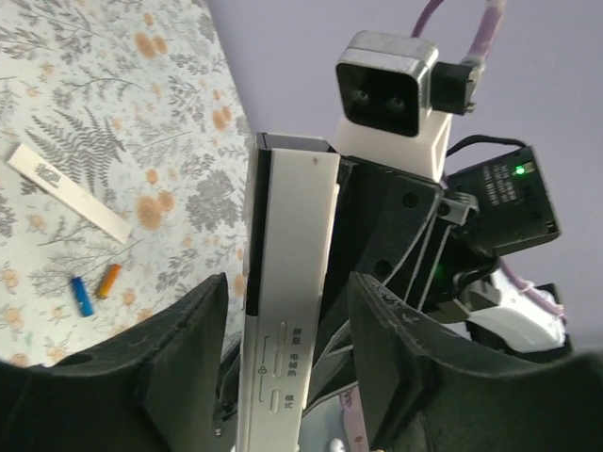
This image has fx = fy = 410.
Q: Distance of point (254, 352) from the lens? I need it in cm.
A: Point (254, 352) sits about 13 cm away.
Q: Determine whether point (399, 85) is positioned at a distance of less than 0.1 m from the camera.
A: No.
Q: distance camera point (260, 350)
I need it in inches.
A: That's 5 in.
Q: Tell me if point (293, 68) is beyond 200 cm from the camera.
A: No.
